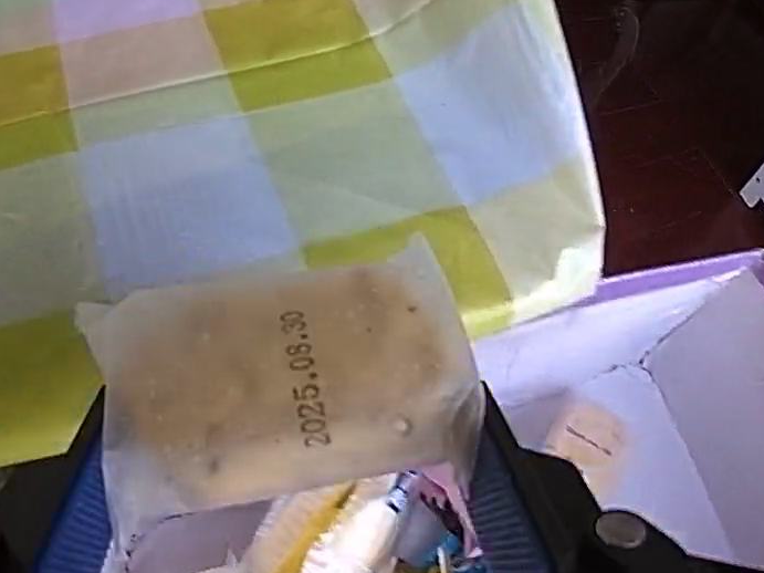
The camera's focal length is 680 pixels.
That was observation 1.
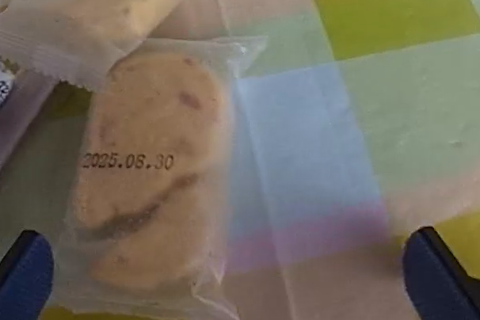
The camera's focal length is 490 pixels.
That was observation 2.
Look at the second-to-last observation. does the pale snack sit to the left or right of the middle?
left

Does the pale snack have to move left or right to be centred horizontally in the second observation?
right

